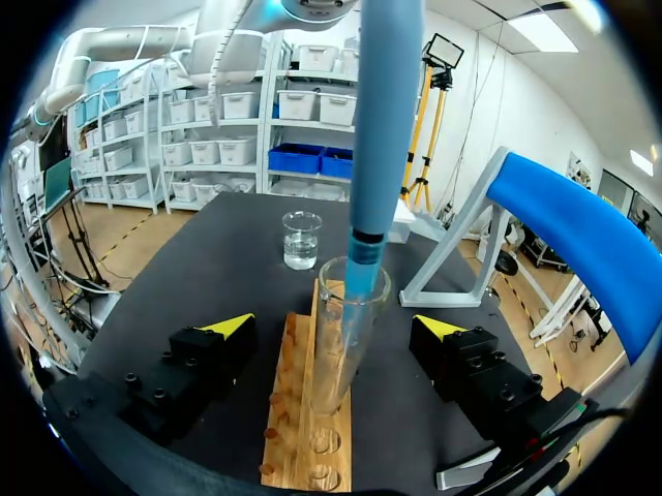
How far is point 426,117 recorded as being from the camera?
1.826 m

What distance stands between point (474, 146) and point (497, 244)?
2.451 meters

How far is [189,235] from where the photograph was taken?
0.407 metres

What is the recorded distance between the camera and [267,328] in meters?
0.263

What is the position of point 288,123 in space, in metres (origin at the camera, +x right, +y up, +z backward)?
(-0.364, 0.905, -1.475)

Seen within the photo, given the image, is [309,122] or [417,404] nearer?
[417,404]

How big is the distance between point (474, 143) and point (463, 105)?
0.457 metres

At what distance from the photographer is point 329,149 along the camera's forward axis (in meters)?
2.046

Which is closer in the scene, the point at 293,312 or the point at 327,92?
the point at 293,312

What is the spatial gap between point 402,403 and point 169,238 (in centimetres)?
210.4

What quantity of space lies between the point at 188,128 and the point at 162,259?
95.58 inches

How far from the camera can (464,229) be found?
0.250 metres

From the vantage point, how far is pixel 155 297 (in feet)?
0.829

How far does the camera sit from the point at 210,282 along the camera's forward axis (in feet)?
1.017

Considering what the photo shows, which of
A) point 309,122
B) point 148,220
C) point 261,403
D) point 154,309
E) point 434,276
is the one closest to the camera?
point 261,403

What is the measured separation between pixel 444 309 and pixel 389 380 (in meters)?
0.170

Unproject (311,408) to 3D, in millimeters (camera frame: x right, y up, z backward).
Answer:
(-16, -115, -117)

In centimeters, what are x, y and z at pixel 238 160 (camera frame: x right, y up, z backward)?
(-84.0, 69.9, -166.7)

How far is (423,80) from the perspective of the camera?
1208 millimetres

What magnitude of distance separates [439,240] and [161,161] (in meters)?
2.435

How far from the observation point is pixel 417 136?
1.417 m

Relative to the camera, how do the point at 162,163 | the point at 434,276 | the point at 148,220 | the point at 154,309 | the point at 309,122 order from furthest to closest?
the point at 148,220 > the point at 162,163 > the point at 309,122 > the point at 434,276 > the point at 154,309
